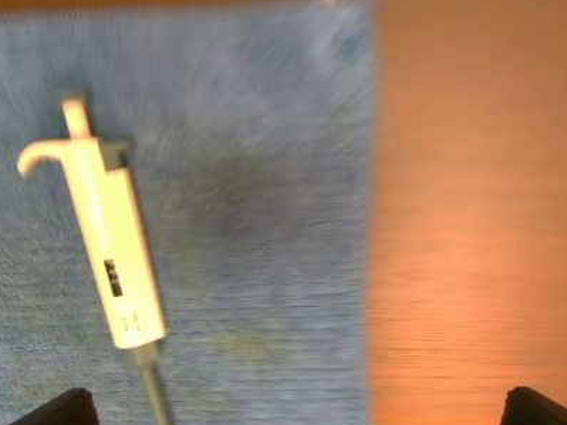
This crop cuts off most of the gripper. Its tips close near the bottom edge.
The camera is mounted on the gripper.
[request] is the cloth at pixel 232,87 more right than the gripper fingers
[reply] no
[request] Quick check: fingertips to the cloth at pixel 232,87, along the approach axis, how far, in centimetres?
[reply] 20.0 cm
